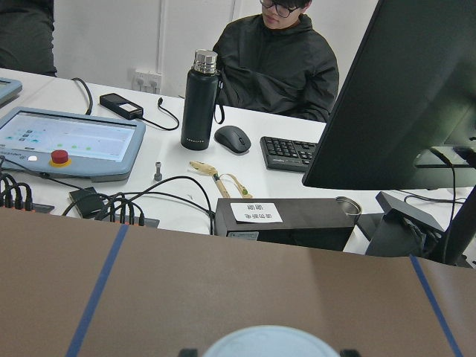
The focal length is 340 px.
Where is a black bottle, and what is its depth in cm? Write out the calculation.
Location: (198, 100)
Opposite edges: (194, 150), (206, 50)
Size in pixels = sqrt((206 - 194)**2 + (150 - 50)**2) = 101 px
Real size ~ 22.9 cm
Depth = focal length * real size / size in pixels = 340 * 22.9 / 101 = 77.1 cm
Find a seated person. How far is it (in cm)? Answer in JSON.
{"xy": [280, 53], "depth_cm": 133.3}
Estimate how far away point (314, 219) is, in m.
0.59
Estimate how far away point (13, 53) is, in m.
1.13
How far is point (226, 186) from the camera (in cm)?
73.0
